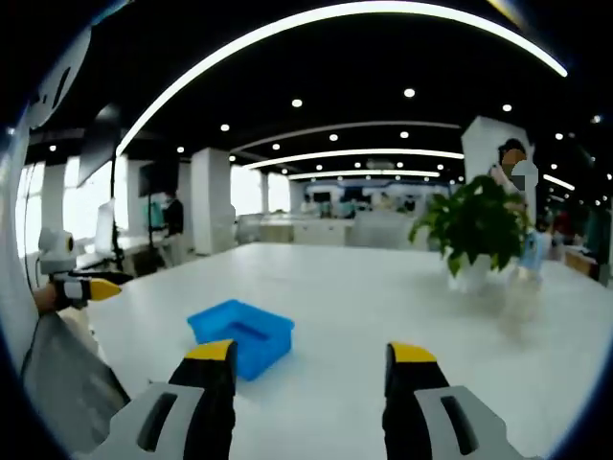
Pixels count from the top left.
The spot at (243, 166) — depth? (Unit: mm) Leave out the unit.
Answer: 4264
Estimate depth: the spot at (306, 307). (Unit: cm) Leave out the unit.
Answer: 44.3
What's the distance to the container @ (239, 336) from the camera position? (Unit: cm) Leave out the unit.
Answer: 31.7
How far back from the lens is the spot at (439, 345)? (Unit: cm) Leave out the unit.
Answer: 28.1
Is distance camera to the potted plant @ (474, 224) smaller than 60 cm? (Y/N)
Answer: Y
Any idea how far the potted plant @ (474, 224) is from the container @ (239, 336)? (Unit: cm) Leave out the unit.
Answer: 56.1
